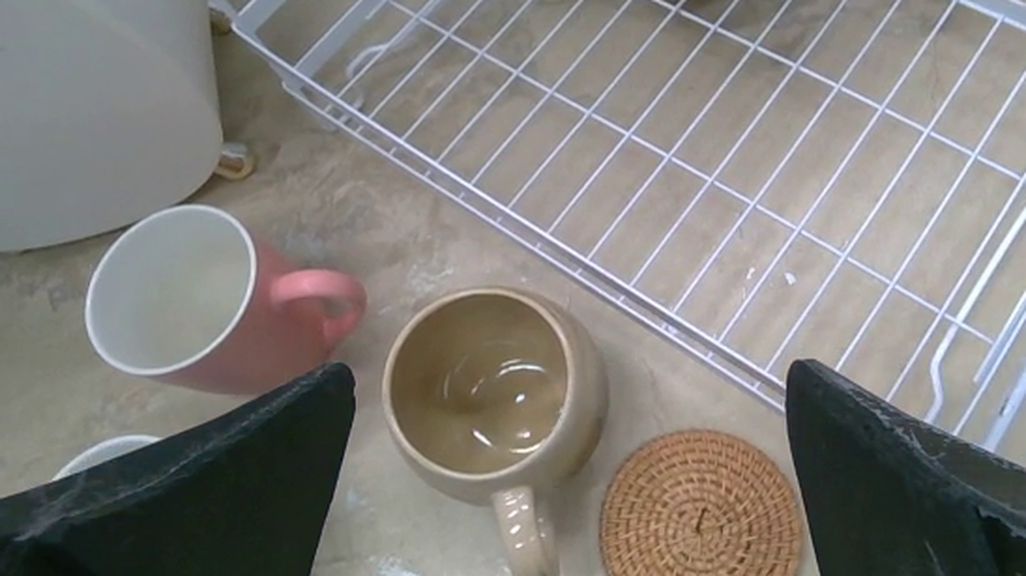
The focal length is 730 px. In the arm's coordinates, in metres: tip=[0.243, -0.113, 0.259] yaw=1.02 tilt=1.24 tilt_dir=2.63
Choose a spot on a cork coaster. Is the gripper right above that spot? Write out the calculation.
Cork coaster: pixel (701, 530)
Where the gripper would land: (652, 491)
Offset right in the image ≈ 0.024 m
Offset up in the image ≈ -0.019 m
Image right, in the arm's axes = (cos(yaw), sin(yaw)) = (cos(1.02), sin(1.02)) = (0.523, 0.852)
Image up, in the arm's axes = (-sin(yaw), cos(yaw)) = (-0.852, 0.523)
Move = offset right × image right + offset up × image up = 0.024 × (0.523, 0.852) + (-0.019) × (-0.852, 0.523) = (0.029, 0.011) m
Target = tip + move = (0.243, -0.113) + (0.029, 0.011) = (0.272, -0.102) m
Length of the move = √(0.029² + 0.011²) = 0.031 m
Lined up (within 0.02 m)? 0.031 ≥ 0.02, so no
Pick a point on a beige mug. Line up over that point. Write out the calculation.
Beige mug: pixel (493, 378)
Where the gripper would land: (652, 491)
Offset right in the image ≈ -0.080 m
Offset up in the image ≈ 0.055 m
Image right, in the arm's axes = (cos(yaw), sin(yaw)) = (cos(1.02), sin(1.02)) = (0.523, 0.852)
Image up, in the arm's axes = (-sin(yaw), cos(yaw)) = (-0.852, 0.523)
Move = offset right × image right + offset up × image up = -0.080 × (0.523, 0.852) + 0.055 × (-0.852, 0.523) = (-0.089, -0.039) m
Target = tip + move = (0.243, -0.113) + (-0.089, -0.039) = (0.154, -0.152) m
Length of the move = √((-0.089)² + (-0.039)²) = 0.097 m
Lined up before moving (within 0.02 m)? 0.097 ≥ 0.02, so no
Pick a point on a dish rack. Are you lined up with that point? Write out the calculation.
Dish rack: pixel (864, 163)
Where the gripper would land: (652, 491)
Offset right in the image ≈ 0.128 m
Offset up in the image ≈ 0.179 m
Image right, in the arm's axes = (cos(yaw), sin(yaw)) = (cos(1.02), sin(1.02)) = (0.523, 0.852)
Image up, in the arm's axes = (-sin(yaw), cos(yaw)) = (-0.852, 0.523)
Move = offset right × image right + offset up × image up = 0.128 × (0.523, 0.852) + 0.179 × (-0.852, 0.523) = (-0.086, 0.203) m
Target = tip + move = (0.243, -0.113) + (-0.086, 0.203) = (0.157, 0.090) m
Length of the move = √((-0.086)² + 0.203²) = 0.220 m
Lined up (within 0.02 m)? 0.220 ≥ 0.02, so no
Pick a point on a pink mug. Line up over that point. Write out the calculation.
Pink mug: pixel (197, 305)
Where the gripper would land: (652, 491)
Offset right in the image ≈ -0.234 m
Offset up in the image ≈ 0.092 m
Image right, in the arm's axes = (cos(yaw), sin(yaw)) = (cos(1.02), sin(1.02)) = (0.523, 0.852)
Image up, in the arm's axes = (-sin(yaw), cos(yaw)) = (-0.852, 0.523)
Move = offset right × image right + offset up × image up = -0.234 × (0.523, 0.852) + 0.092 × (-0.852, 0.523) = (-0.201, -0.151) m
Target = tip + move = (0.243, -0.113) + (-0.201, -0.151) = (0.042, -0.264) m
Length of the move = √((-0.201)² + (-0.151)²) = 0.251 m
Lined up before moving (within 0.02 m)? 0.251 ≥ 0.02, so no
